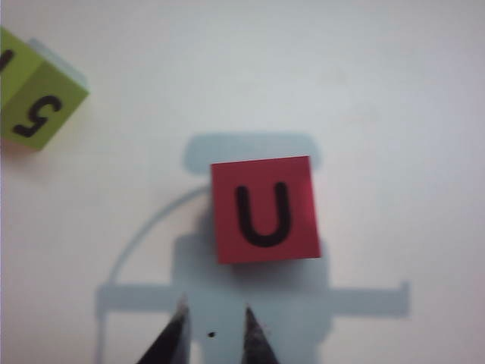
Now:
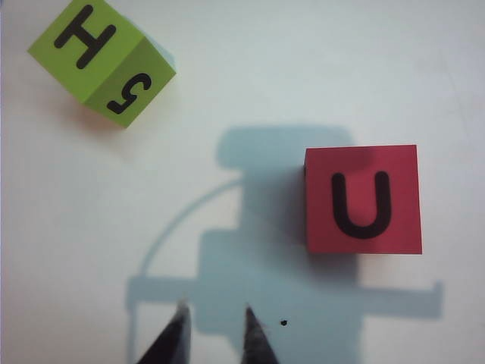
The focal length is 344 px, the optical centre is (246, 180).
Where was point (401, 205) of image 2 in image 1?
[299, 212]
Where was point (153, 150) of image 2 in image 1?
[70, 171]
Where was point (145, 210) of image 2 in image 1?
[64, 233]
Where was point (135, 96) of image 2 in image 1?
[44, 119]
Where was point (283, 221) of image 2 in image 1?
[205, 233]
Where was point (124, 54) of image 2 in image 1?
[24, 79]
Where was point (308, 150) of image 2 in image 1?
[212, 165]
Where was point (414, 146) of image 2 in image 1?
[307, 157]
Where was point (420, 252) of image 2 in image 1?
[318, 256]
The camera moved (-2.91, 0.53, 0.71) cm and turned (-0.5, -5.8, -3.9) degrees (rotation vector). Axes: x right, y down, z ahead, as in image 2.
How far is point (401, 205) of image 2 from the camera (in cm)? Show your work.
Match in image 1: (299, 212)
Lens distortion: small
With the camera's turn undone = (299, 212) rotated by (0.5, 5.8, 3.9) degrees = (333, 214)
Disparity in x = 333 - 401 = -68 px
Pixels from centre = 333 - 246 = 87 px
Depth = (focal length * move right - pixels from centre * move ahead) / disparity = (344 * (-2.91) - 87 * 0.71) / (-68) = (-1001.04 - 61.77) / (-68) = -1062.81 / (-68) = 15.6 cm
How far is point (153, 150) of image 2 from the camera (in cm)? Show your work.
Match in image 1: (70, 171)
Lens distortion: small
With the camera's turn undone = (70, 171) rotated by (0.5, 5.8, 3.9) degrees = (113, 158)
Disparity in x = 113 - 153 = -40 px
Pixels from centre = 113 - 246 = -133 px
Depth = (focal length * move right - pixels from centre * move ahead) / disparity = (344 * (-2.91) - (-133) * 0.71) / (-40) = (-1001.04 - (-94.43)) / (-40) = -906.61 / (-40) = 22.7 cm
